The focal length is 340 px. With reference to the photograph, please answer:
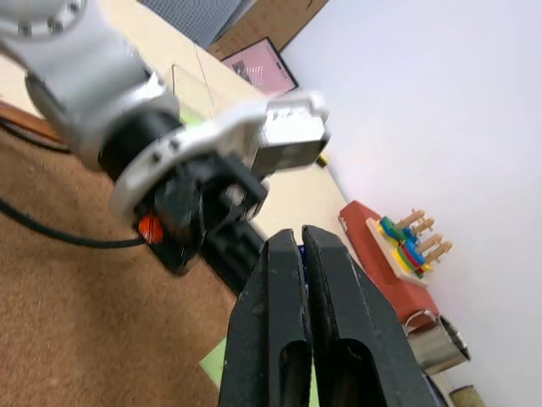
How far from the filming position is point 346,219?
68.2cm

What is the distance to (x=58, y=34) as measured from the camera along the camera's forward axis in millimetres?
154

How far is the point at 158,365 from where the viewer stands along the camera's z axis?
20.1 cm

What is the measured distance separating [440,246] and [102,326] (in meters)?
0.61

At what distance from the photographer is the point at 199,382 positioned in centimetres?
21.4

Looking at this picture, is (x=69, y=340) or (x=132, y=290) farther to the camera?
(x=132, y=290)

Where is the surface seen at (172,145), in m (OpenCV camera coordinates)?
(-0.043, -0.027, 0.153)

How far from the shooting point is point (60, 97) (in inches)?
6.10

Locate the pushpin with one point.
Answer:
(301, 252)

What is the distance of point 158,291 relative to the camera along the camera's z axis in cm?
23.6

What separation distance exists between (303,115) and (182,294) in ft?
0.52

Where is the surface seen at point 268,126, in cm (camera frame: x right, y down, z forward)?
(0.2, -4.0, 17.5)

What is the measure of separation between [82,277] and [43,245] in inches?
1.16

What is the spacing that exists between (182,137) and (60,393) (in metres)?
0.14

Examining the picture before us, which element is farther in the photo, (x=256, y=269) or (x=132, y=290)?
(x=132, y=290)

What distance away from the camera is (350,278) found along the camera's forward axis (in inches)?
2.78

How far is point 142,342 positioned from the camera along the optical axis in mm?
203

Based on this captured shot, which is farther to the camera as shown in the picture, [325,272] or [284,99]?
[284,99]
